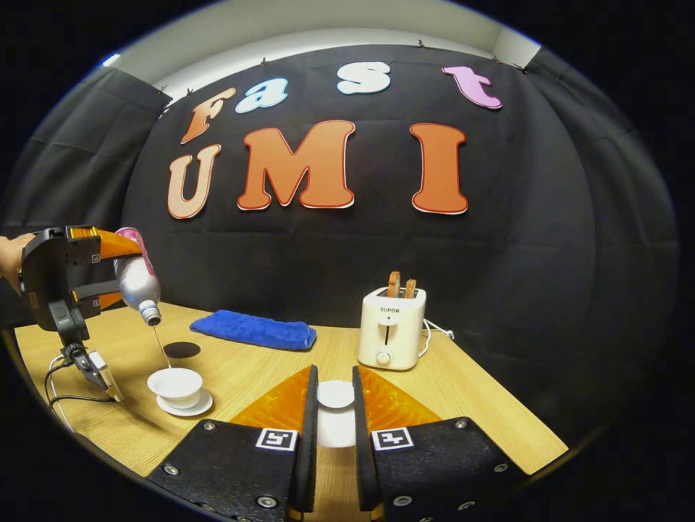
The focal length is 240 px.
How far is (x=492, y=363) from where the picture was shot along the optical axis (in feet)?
1.71

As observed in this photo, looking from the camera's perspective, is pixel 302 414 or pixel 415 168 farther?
pixel 415 168

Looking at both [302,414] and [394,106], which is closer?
[302,414]

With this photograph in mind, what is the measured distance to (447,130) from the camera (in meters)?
0.48

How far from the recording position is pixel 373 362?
1.304 feet

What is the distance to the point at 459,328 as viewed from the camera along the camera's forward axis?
563 millimetres

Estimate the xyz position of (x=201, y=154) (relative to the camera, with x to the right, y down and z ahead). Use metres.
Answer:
(-0.546, -0.468, 0.662)

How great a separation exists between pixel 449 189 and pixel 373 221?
21.5cm

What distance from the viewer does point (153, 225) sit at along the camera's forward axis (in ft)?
2.33

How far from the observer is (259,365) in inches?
15.33

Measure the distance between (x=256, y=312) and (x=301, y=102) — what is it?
2.582ft

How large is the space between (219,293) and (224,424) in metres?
0.71

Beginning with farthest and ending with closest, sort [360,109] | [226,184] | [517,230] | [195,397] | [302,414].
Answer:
[226,184] → [360,109] → [517,230] → [195,397] → [302,414]

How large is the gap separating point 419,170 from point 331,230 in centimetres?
29.1

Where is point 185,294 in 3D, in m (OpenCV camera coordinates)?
(-0.588, 0.137, 0.684)

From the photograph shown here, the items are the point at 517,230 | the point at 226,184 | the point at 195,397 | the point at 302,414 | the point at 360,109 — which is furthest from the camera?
the point at 226,184

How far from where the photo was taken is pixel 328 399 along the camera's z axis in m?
0.10

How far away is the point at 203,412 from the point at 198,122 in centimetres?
115.5

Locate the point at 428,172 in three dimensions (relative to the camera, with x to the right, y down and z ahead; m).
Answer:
(0.203, -0.245, 0.507)

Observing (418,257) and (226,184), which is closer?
(418,257)

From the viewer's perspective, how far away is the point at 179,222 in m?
0.69

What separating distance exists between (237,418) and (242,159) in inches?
30.49

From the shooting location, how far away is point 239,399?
262 millimetres
